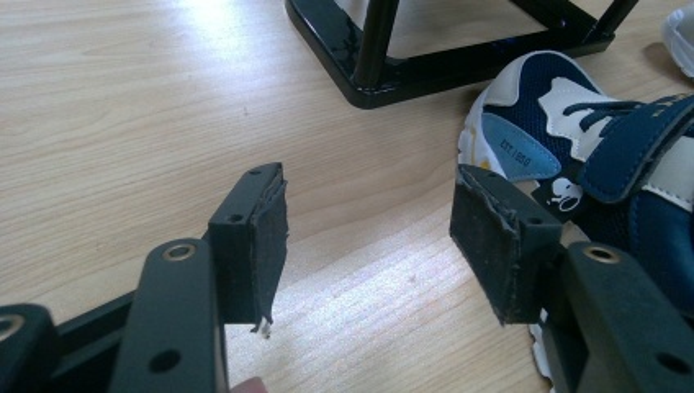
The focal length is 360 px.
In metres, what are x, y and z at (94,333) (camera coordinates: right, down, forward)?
(-0.048, 0.026, 0.066)

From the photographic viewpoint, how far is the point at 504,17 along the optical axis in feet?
1.09

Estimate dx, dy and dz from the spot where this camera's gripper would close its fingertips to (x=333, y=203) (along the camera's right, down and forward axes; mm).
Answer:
(-12, 8, 81)

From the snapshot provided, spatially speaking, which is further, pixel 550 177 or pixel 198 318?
pixel 550 177

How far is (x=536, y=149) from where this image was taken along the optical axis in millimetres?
163

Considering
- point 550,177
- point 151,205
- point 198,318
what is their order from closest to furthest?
point 198,318, point 550,177, point 151,205

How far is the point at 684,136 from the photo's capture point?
0.12 m

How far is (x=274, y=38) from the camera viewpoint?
0.869ft

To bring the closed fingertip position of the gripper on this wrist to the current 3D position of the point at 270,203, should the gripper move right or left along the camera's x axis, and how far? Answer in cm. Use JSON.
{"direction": "left", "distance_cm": 2.4}

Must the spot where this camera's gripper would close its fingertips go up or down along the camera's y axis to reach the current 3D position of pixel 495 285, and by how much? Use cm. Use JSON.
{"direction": "down", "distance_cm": 2.6}

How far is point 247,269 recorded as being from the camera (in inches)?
3.10

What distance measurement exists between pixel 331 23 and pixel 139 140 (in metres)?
0.16

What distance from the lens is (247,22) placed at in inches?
10.76

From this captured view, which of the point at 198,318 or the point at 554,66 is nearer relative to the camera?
the point at 198,318

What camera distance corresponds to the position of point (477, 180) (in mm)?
97

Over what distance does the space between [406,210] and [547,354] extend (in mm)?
122

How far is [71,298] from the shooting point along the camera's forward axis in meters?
0.14

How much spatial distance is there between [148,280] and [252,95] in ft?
0.60

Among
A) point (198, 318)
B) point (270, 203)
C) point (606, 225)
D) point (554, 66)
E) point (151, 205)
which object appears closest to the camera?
point (198, 318)

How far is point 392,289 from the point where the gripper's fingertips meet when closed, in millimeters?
77

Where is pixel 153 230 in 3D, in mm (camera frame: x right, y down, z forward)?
(-91, 16, 166)

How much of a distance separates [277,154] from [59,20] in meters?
0.19

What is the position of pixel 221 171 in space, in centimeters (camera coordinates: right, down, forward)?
(-6.7, -1.4, 19.0)

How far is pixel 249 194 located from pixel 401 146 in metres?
0.15

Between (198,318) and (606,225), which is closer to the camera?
(198,318)

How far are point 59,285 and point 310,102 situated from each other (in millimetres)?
161

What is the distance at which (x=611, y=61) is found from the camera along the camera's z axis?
313 mm
